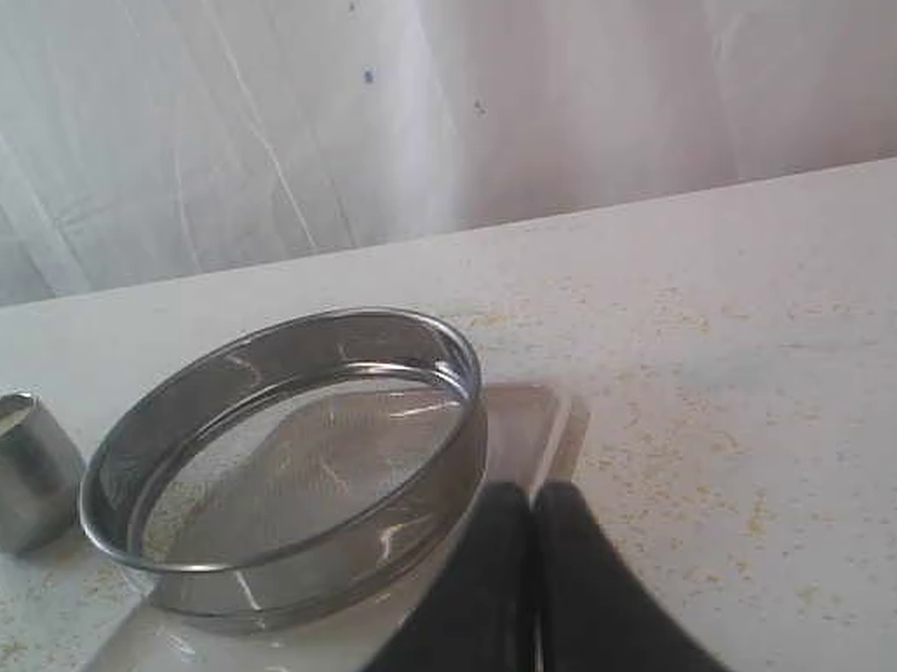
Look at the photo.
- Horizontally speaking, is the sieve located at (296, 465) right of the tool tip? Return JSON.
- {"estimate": false}
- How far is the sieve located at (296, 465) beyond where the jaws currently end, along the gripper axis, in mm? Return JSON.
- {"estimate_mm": 341}
